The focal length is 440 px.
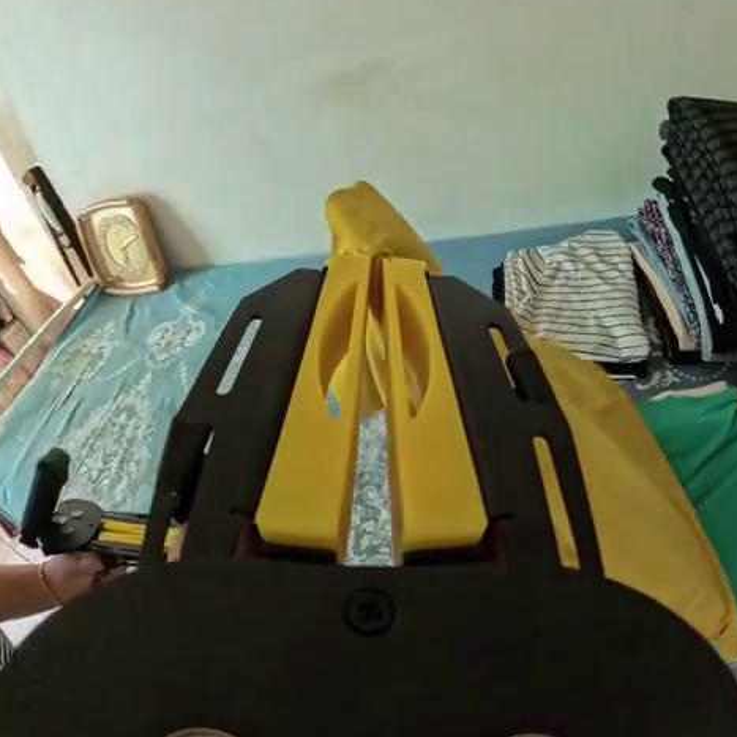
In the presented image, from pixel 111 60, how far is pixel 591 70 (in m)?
1.59

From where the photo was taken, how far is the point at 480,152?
1174mm

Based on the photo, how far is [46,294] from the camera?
2.62 metres

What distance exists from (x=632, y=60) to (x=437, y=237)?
32.29 inches

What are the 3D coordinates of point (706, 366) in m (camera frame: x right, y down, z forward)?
(0.732, 0.033, 0.807)

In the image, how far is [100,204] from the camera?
160.9cm

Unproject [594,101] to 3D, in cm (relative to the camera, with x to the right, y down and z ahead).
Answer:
(63.5, -70.5, 97.1)

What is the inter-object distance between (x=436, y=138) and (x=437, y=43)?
0.28m

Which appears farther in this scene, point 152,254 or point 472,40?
point 152,254

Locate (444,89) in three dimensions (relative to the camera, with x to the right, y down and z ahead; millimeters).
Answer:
(215, -765, 1050)

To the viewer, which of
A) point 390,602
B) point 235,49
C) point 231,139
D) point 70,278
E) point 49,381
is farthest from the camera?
point 70,278

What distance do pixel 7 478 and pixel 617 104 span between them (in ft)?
7.54

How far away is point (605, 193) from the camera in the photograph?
1.17 m

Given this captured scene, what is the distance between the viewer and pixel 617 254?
1.03 metres

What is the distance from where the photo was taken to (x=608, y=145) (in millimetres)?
1055

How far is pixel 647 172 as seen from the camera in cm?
108.1

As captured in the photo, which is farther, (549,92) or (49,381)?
(49,381)

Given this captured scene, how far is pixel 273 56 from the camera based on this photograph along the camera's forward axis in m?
1.06

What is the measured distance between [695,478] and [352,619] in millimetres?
776

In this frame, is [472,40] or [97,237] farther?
[97,237]

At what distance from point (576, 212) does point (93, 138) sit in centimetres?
185.8

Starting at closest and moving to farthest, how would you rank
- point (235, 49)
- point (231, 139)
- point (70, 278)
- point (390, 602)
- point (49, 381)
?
1. point (390, 602)
2. point (235, 49)
3. point (231, 139)
4. point (49, 381)
5. point (70, 278)

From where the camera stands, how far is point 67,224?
1.84 meters
